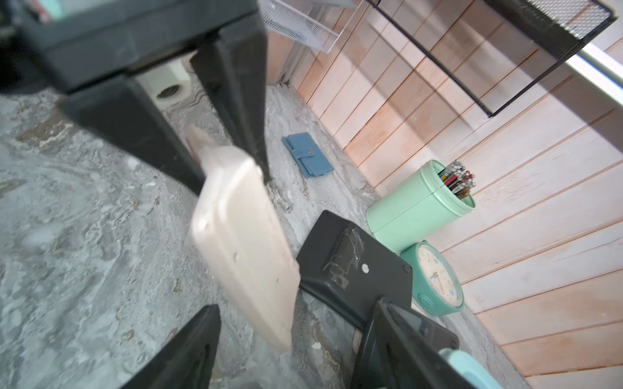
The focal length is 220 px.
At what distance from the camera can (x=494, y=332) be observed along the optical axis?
1.588 feet

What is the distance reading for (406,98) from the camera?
529 mm

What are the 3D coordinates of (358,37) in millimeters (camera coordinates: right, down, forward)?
(158, -382, 578)

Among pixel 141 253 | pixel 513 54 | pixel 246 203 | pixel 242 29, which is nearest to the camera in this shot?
pixel 242 29

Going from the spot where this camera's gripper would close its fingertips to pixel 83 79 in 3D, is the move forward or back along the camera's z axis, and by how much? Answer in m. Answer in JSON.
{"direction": "back", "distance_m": 0.033}

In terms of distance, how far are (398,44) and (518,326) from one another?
0.637m

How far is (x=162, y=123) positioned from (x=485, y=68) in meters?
0.586

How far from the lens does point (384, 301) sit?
267 mm

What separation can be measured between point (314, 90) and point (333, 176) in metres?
0.327

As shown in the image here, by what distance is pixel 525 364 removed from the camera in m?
0.458

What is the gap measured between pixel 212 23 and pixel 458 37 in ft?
1.868

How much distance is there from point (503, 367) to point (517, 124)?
434 mm

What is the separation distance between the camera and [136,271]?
0.680 feet

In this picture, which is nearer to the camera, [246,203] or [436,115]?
[246,203]

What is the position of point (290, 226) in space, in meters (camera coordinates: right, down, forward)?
(-0.013, 0.050, 0.338)

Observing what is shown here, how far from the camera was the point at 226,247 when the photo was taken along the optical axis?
0.276ft

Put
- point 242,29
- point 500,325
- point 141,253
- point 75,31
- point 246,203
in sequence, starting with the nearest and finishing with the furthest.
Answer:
point 75,31 → point 242,29 → point 246,203 → point 141,253 → point 500,325

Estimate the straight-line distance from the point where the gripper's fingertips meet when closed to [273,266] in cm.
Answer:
3.5

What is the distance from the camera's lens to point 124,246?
21.3cm

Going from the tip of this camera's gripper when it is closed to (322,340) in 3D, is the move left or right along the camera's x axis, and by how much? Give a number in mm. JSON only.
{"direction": "right", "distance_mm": 28}

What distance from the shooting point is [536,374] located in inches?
17.68

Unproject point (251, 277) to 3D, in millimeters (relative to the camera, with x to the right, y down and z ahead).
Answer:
(-22, 37, 102)

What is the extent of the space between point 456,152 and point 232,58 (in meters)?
0.553

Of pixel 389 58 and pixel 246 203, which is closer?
pixel 246 203

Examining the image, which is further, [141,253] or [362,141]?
[362,141]

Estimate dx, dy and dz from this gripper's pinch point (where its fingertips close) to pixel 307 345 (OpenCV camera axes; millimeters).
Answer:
(9, 113, 154)

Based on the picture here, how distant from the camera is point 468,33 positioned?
1.428ft
